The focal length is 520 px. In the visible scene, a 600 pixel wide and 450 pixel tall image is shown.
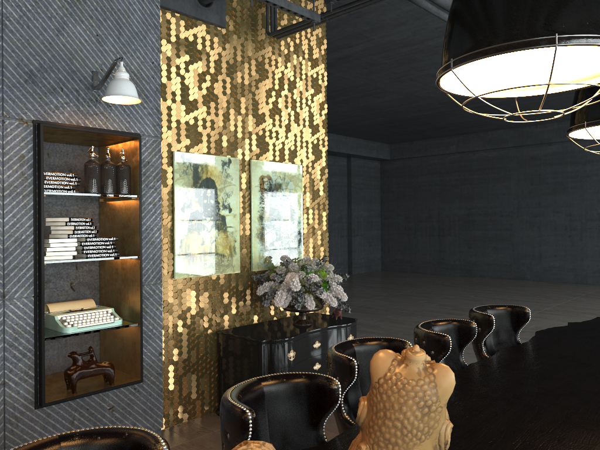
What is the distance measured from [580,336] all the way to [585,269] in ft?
38.3

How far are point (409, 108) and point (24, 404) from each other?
414 inches

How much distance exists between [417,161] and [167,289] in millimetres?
13937

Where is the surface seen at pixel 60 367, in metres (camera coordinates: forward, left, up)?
(4.01, 1.85, -1.14)

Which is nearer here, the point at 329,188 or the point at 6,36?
the point at 6,36

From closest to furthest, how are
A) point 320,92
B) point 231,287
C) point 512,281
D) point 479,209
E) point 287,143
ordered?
point 231,287, point 287,143, point 320,92, point 512,281, point 479,209

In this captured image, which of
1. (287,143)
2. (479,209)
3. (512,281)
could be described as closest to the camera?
(287,143)

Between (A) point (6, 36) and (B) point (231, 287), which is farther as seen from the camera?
(B) point (231, 287)

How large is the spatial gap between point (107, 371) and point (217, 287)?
129 centimetres

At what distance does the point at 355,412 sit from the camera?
2443mm

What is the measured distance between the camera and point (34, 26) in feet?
11.0

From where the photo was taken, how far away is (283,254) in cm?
528

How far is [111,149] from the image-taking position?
4091mm

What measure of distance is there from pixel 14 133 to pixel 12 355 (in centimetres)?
138

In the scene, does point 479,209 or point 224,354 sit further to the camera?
point 479,209

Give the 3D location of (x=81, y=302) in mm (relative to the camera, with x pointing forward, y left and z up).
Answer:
(3941, 1656, -624)

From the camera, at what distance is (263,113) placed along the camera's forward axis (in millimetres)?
5151

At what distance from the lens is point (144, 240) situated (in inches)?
153

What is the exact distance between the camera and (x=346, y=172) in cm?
1702

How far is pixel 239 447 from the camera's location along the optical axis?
1084 mm

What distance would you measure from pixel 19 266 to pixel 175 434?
186 cm

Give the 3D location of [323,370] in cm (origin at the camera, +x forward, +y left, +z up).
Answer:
(475, -22, -137)

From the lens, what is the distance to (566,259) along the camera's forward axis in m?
14.0
